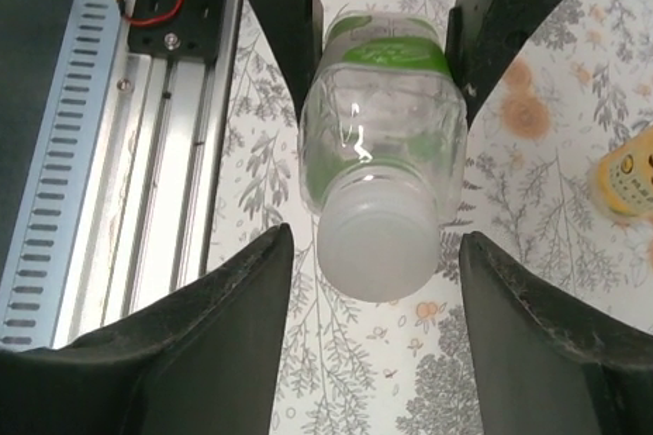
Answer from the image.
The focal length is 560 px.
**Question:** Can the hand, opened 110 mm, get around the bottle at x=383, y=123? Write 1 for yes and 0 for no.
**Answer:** 1

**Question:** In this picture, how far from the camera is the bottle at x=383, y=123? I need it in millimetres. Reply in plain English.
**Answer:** About 167 mm.

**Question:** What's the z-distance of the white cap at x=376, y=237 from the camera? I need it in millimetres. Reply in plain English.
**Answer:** Estimated at 140 mm.

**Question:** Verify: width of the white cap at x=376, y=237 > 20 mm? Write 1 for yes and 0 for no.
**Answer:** 1

